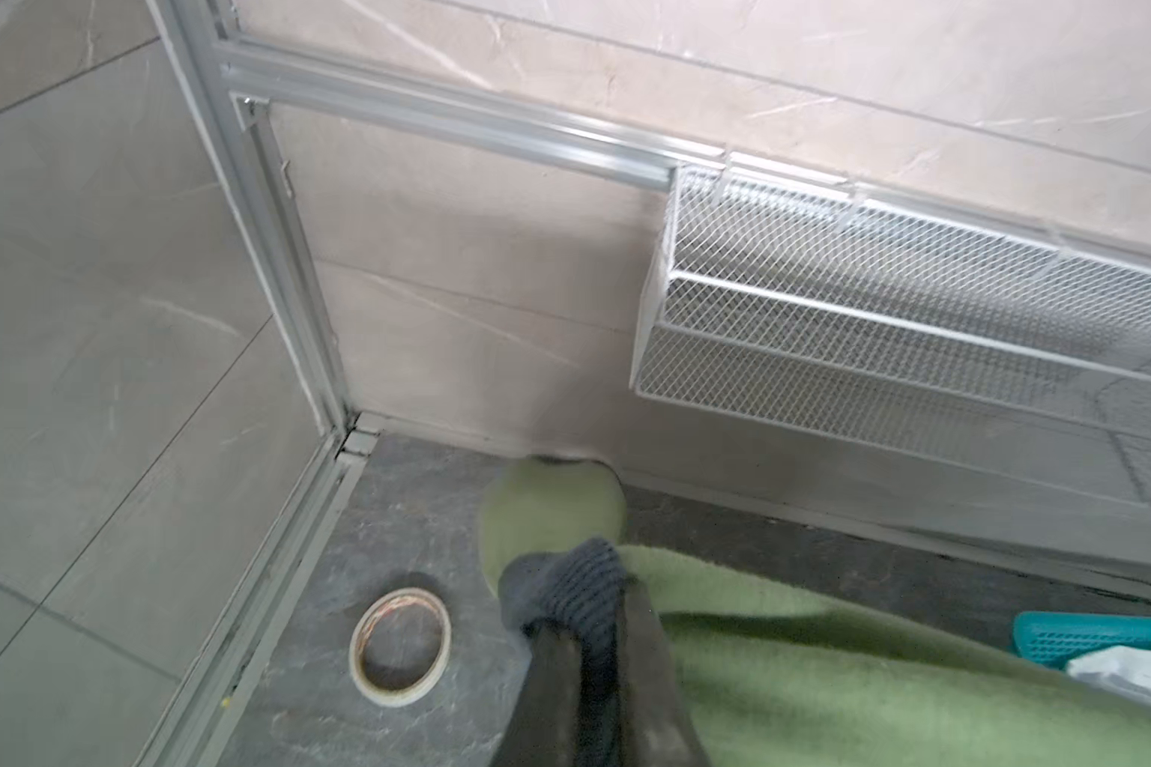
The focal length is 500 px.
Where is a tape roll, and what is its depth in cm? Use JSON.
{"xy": [411, 597], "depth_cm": 52.4}
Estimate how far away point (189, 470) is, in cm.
44.4
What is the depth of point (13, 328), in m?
0.292
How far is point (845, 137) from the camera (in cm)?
36.6
